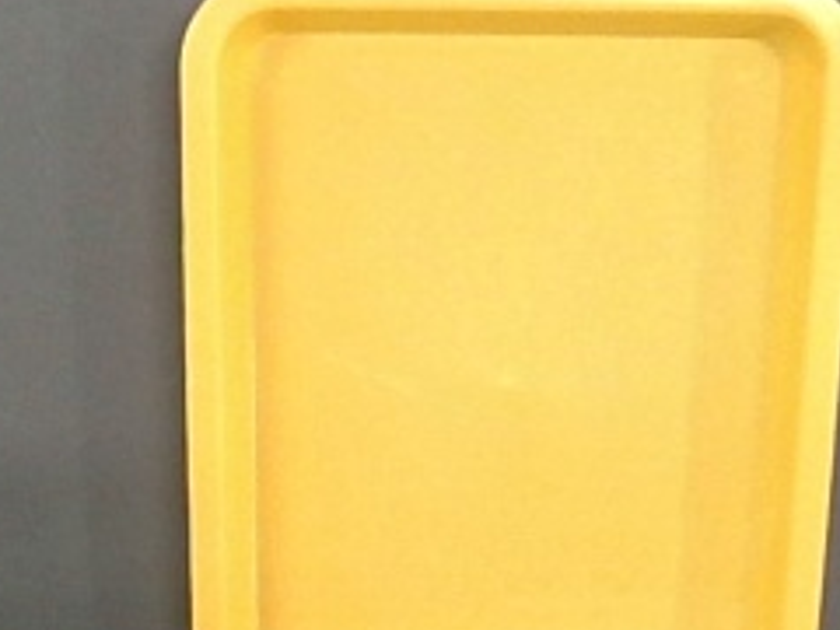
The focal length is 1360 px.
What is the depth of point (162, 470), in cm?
59.2
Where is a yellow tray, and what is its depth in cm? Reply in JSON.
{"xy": [523, 222], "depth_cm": 56.4}
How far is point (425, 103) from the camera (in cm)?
55.4
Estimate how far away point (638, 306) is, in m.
0.571
